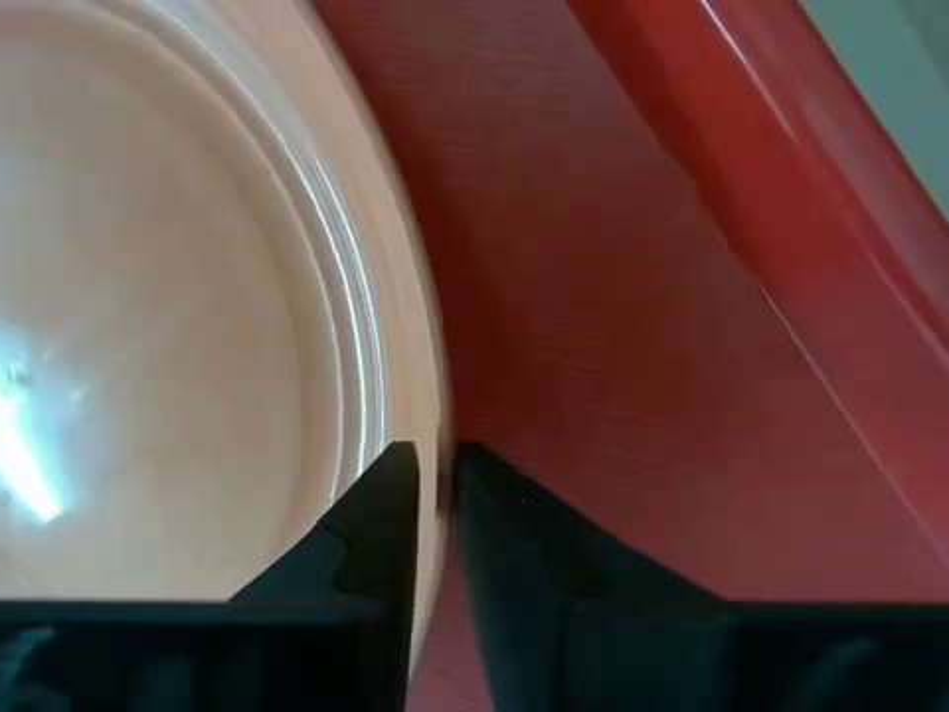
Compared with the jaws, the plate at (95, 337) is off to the left.
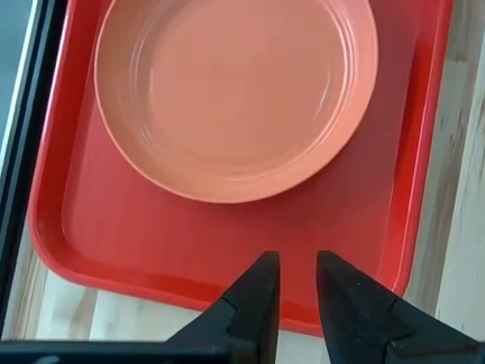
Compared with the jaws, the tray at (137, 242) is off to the left.
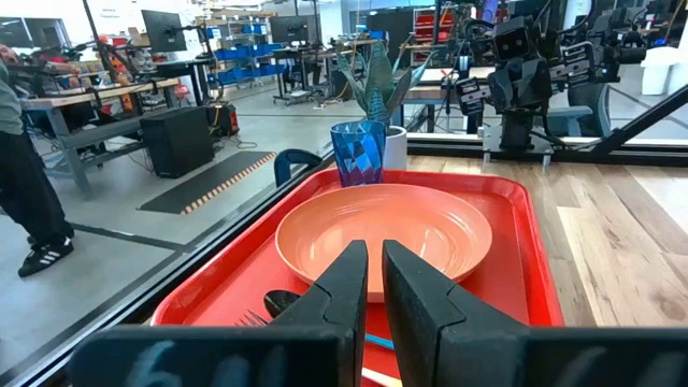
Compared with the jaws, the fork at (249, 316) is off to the left.
